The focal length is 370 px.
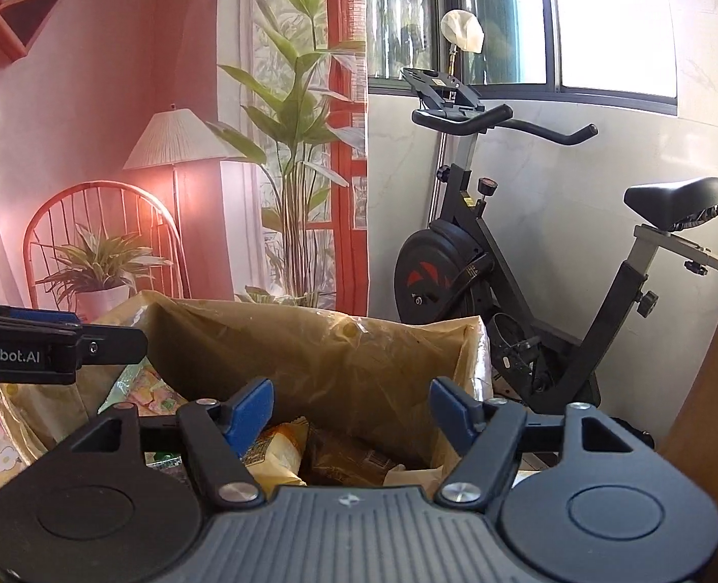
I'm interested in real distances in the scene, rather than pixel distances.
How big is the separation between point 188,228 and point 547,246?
41.00 inches

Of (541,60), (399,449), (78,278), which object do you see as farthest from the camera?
(541,60)

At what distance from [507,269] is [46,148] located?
3.792 ft

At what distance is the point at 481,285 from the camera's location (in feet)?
3.38

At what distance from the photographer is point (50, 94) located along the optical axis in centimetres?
51.5

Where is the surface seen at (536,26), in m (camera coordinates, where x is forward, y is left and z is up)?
(1.041, -0.668, 0.984)

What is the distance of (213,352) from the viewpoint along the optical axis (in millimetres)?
311

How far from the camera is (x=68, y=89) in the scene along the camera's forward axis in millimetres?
534

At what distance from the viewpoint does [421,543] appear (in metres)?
0.04

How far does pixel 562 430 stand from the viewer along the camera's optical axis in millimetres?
77

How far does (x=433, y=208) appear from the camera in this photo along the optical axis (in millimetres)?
1468

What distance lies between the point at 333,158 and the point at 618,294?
0.74 meters

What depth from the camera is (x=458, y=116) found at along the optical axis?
88.0 cm

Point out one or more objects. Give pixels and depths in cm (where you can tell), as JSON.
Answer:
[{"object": "yellow packet", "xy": [276, 451]}, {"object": "dark brown packet", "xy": [347, 456], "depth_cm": 28.1}]

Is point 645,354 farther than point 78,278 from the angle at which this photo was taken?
Yes

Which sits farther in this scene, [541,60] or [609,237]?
[541,60]

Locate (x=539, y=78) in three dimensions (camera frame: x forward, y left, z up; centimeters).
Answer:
(110.2, -65.9, 76.7)

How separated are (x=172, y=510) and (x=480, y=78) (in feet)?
5.49
